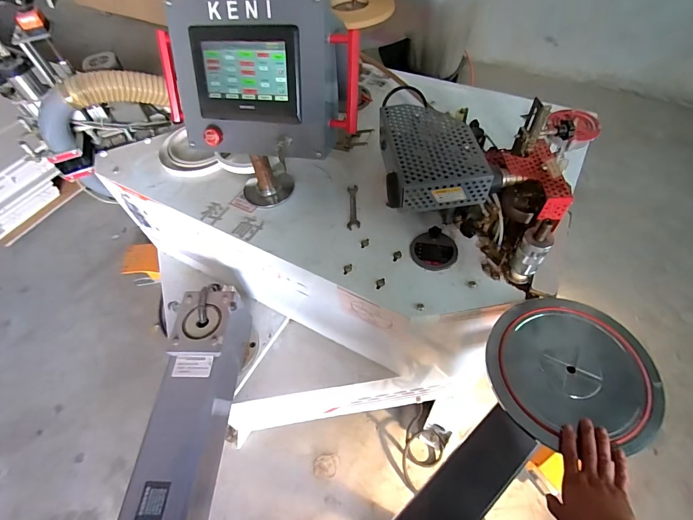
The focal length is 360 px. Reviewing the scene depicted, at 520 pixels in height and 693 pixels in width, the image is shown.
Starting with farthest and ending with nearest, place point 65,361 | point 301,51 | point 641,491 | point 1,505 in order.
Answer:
point 65,361
point 1,505
point 641,491
point 301,51

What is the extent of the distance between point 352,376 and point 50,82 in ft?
3.895

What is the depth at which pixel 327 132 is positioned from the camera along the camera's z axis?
2.123ft

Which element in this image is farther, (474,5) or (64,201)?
(474,5)

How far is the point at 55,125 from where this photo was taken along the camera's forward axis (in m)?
1.017

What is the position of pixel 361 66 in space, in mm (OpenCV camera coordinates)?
(57, -712, 1338)

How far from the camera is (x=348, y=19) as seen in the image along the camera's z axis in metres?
1.678

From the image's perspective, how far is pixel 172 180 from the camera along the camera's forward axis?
1048mm

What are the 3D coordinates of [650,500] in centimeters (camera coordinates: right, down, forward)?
(103.3, 81.5, 123.5)

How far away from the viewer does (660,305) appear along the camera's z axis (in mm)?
1717

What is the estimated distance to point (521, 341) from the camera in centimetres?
70.0

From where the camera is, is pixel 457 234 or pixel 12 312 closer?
pixel 457 234

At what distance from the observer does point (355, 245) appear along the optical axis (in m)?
0.880

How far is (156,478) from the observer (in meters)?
0.817

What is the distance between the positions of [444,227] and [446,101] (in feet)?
1.683

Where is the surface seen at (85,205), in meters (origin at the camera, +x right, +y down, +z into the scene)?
(-1.509, -0.315, 2.102)

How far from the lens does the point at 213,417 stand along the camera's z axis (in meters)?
0.911

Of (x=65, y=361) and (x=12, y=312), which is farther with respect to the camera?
(x=12, y=312)

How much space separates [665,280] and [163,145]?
2242 mm

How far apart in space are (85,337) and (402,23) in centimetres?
257.6

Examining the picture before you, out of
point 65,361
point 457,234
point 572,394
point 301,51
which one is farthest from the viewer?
point 65,361

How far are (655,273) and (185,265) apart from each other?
2148 mm

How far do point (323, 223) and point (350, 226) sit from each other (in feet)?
0.223
